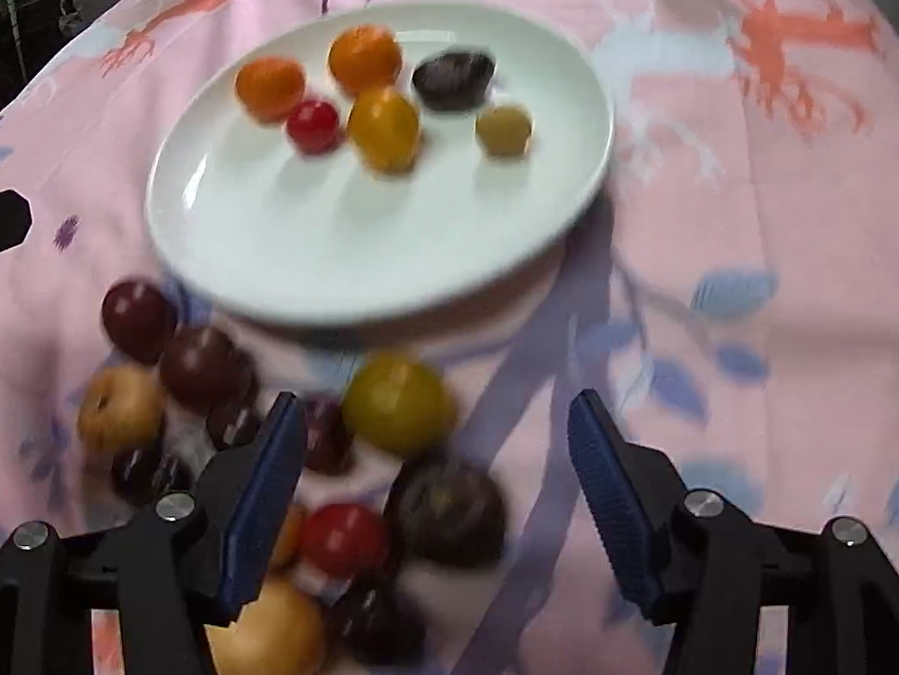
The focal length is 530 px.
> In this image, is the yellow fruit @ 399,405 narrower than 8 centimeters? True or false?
true
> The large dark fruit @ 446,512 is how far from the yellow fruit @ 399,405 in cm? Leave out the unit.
4.0
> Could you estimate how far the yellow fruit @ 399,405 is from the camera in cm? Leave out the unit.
17.4
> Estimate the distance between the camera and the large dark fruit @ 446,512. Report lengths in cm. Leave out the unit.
16.1
